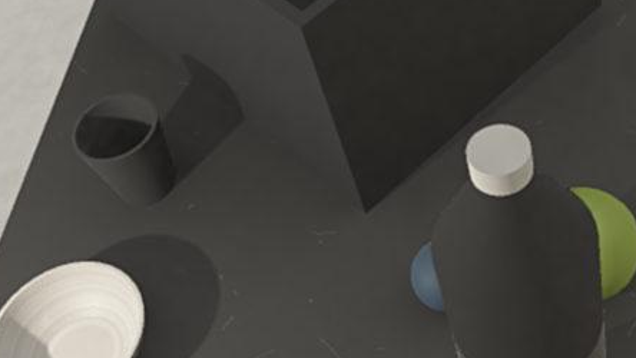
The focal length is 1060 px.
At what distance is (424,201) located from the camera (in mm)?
867

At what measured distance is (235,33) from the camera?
0.82m

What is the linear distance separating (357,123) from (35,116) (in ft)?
5.49

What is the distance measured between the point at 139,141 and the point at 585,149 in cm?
38.7

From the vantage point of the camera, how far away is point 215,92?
0.99m

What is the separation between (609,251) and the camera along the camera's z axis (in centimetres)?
72.3

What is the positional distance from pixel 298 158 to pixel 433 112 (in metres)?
0.13

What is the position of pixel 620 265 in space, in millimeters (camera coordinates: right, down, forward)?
(210, 60, 728)

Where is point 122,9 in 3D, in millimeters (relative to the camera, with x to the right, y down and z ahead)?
(-194, -168, 1054)

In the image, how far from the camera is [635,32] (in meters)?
0.92

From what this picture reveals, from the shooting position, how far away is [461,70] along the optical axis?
2.812 feet

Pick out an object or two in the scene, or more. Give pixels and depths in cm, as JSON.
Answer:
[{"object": "bowl", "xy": [65, 338], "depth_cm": 86.6}, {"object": "bottle", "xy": [526, 311], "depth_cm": 52.4}]

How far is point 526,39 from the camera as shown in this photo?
897mm

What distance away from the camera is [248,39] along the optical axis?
2.647 feet

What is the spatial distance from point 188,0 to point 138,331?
0.873ft
